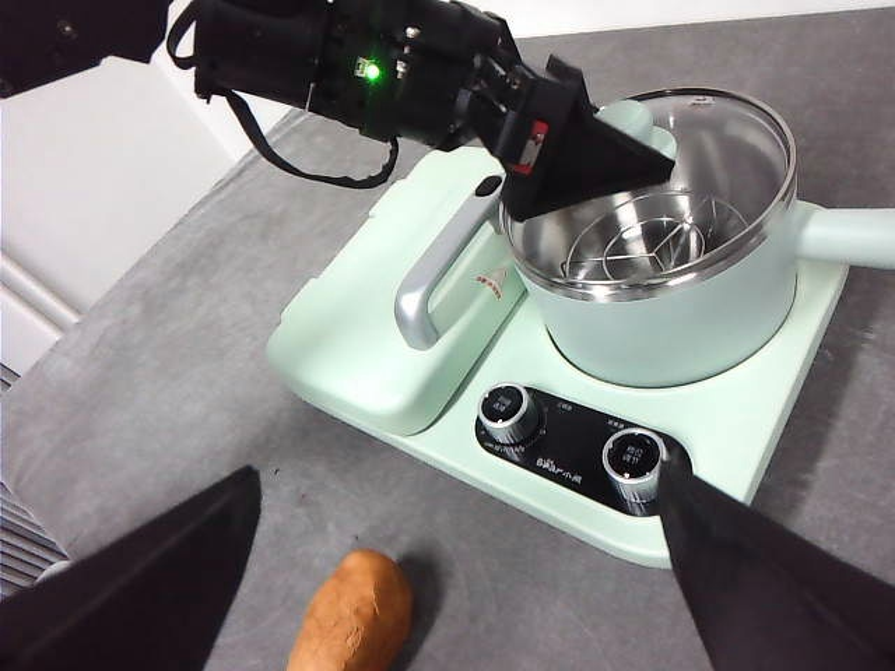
**Question:** Would a small move of the gripper to the camera's left take it farther from the mint-green small steamer?
**Answer:** yes

**Question:** If I'm looking into the lens and want the brown potato moved next to the mint-green small steamer, do I move it to my right or left?
**Answer:** left

**Question:** If someone wants to set a spoon beside the brown potato on the same side as the gripper, which side, right or left, in the camera's view should they use?
**Answer:** right

